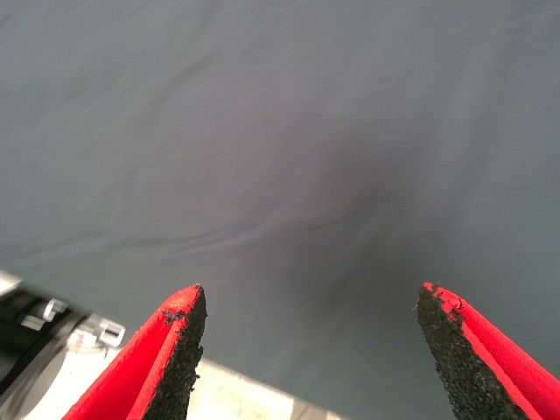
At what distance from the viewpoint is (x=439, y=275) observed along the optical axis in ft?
0.707

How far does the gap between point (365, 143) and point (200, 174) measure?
0.095 metres

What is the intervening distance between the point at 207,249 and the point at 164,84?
0.098m

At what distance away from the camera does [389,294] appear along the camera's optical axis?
0.221 meters

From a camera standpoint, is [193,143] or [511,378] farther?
[193,143]

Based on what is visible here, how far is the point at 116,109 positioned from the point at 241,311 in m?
0.145

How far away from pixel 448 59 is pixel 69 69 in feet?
0.643

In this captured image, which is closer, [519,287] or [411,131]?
[411,131]

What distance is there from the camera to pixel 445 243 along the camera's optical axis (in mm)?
208

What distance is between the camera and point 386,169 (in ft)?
0.630

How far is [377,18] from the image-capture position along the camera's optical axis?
16.3cm

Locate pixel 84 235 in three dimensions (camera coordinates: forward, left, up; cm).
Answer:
(20.9, 12.3, -1.2)

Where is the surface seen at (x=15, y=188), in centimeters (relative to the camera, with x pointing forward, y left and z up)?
(19.9, 15.9, 1.7)

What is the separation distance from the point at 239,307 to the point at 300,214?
0.077m

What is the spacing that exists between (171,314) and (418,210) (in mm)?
164

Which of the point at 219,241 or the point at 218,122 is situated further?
the point at 219,241

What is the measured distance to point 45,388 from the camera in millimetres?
516

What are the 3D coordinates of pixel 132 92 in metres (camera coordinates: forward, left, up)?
(0.179, 0.079, 0.066)

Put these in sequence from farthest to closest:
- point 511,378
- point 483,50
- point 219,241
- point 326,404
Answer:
point 326,404
point 219,241
point 483,50
point 511,378

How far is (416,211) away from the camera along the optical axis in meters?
0.201

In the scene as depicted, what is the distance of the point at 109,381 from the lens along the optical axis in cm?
6.2

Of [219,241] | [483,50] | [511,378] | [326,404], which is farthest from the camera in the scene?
[326,404]

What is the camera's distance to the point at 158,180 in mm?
197
